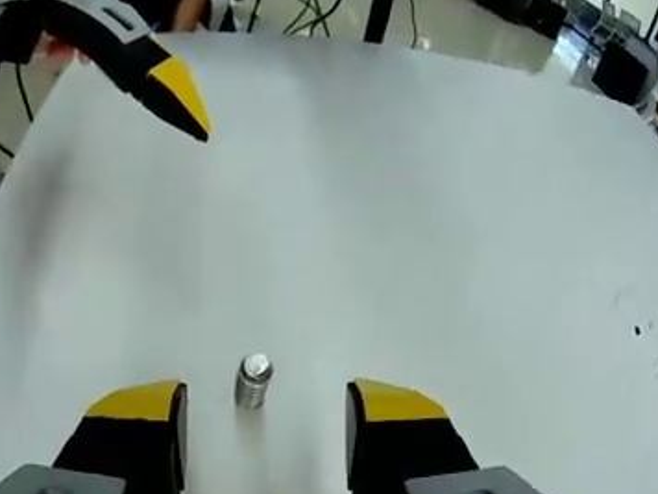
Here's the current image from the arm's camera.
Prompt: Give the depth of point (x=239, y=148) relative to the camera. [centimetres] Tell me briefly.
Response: Around 33.0 centimetres.

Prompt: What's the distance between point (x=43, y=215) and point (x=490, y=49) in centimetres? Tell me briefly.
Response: Somewhere around 361.8 centimetres.

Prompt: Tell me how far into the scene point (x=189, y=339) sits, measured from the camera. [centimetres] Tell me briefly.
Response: Maybe 21.9 centimetres.

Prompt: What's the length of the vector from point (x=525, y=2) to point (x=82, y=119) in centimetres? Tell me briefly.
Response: Straight line: 535.2 centimetres.

